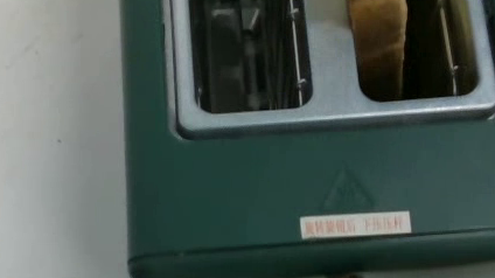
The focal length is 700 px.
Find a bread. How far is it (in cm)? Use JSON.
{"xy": [375, 21], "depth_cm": 20.5}
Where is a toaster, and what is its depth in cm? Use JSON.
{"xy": [323, 175], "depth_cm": 19.7}
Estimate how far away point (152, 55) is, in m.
0.212
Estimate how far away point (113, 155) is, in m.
0.372
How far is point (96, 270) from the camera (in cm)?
35.5
